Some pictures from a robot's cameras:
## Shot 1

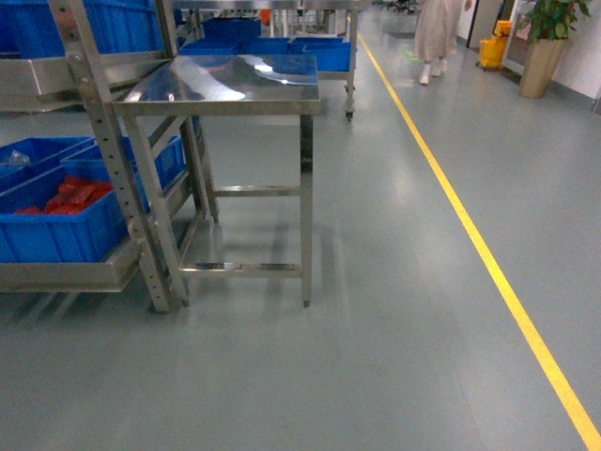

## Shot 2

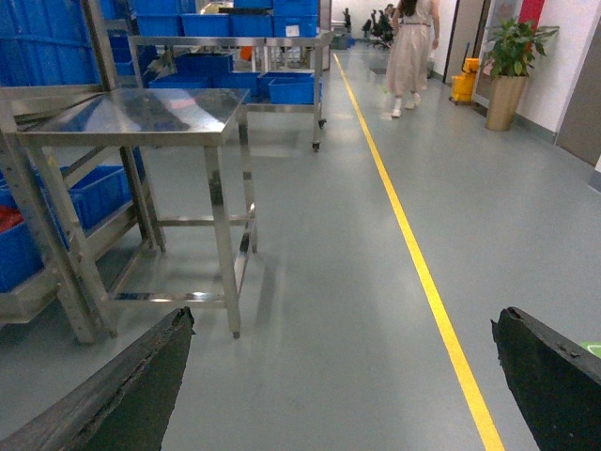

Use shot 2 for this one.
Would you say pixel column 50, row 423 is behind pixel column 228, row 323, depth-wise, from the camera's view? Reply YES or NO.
NO
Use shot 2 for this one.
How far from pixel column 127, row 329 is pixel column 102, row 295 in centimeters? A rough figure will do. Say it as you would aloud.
twenty centimetres
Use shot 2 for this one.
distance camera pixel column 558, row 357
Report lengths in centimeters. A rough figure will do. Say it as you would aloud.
eight centimetres
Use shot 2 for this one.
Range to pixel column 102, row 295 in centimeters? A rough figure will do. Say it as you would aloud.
one hundred thirty-one centimetres
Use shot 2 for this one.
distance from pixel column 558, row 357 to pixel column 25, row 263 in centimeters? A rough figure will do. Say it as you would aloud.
one hundred forty-two centimetres
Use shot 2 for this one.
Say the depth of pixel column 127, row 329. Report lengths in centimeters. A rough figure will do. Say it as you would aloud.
one hundred forty-four centimetres
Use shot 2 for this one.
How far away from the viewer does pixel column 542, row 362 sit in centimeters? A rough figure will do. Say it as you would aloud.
eight centimetres
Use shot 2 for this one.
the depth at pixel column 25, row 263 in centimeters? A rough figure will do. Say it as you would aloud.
one hundred sixteen centimetres
